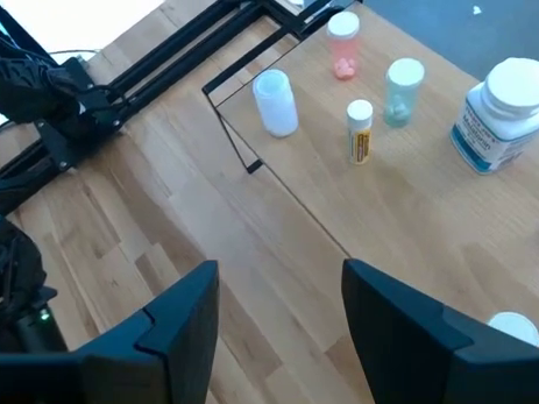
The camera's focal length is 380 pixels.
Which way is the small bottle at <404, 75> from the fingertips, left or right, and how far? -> right 4.3 inches
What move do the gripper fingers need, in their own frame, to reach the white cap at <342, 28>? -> right 2.7 inches, then up 3.5 inches, then forward 10.3 inches
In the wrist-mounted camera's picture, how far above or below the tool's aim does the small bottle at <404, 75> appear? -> up 2.0 inches
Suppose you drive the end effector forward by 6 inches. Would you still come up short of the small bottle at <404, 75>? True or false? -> true
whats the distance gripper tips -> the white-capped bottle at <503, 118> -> 9.0 inches
